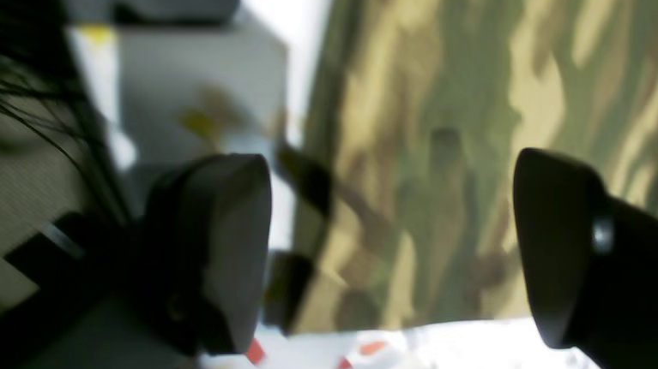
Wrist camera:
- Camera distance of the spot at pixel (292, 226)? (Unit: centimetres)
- 14.2 cm
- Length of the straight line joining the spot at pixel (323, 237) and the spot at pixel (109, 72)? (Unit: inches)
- 2.8 in
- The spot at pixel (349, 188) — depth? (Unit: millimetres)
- 142 mm
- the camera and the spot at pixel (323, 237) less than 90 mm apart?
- no
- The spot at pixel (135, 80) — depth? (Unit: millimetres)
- 123 mm
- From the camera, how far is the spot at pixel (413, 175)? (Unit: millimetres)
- 149 mm
